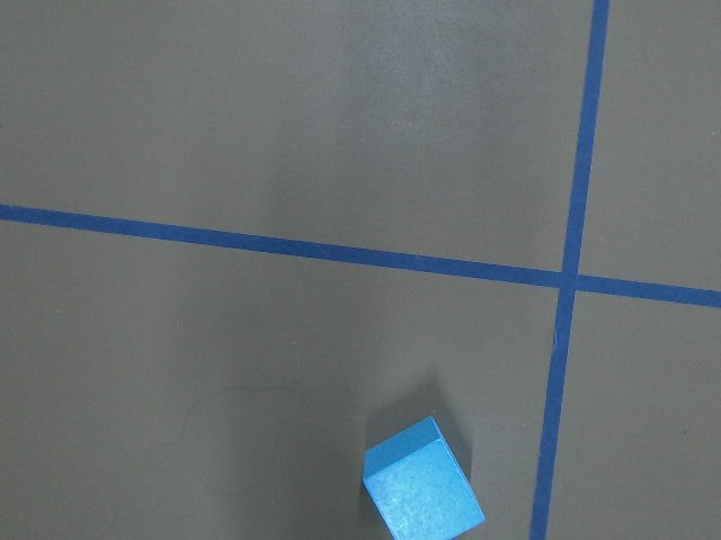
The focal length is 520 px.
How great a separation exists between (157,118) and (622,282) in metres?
0.323

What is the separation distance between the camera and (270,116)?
343 mm

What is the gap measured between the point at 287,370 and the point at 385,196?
13.1 cm

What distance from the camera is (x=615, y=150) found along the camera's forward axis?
33.6 cm

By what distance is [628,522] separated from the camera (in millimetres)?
331

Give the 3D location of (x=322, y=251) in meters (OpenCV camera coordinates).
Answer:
(-0.025, -0.011, 0.340)

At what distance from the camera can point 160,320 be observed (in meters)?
0.342

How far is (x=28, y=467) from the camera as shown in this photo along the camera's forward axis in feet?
1.119

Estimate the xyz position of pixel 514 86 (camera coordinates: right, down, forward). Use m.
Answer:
(0.100, -0.119, 0.339)

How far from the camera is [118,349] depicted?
1.121ft

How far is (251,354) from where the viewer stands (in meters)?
0.340

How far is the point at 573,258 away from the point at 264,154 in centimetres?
21.3

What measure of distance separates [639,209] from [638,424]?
0.138m

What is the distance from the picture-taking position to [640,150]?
0.336 metres

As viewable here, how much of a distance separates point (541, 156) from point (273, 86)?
7.16 inches

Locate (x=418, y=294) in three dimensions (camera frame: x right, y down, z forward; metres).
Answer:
(0.038, 0.017, 0.338)

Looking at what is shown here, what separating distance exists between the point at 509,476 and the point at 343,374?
4.93 inches

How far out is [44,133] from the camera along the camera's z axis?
1.138 feet
